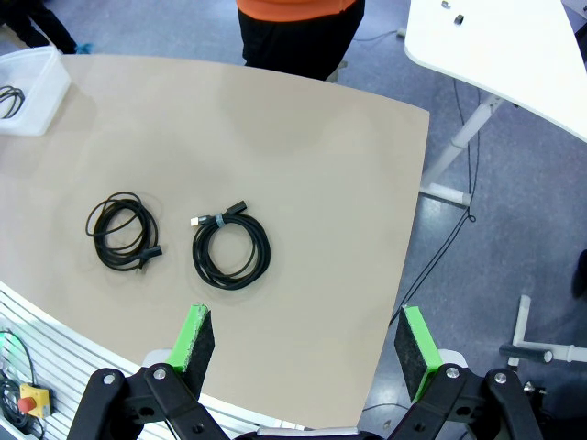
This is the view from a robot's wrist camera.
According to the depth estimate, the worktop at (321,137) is 576 millimetres from the camera.
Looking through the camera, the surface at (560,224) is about 1412 millimetres away.
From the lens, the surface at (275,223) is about 542 millimetres away.
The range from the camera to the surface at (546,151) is 1511 millimetres.
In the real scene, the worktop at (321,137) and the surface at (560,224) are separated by 1645 millimetres, point to point.
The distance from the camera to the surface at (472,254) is 1405 millimetres.
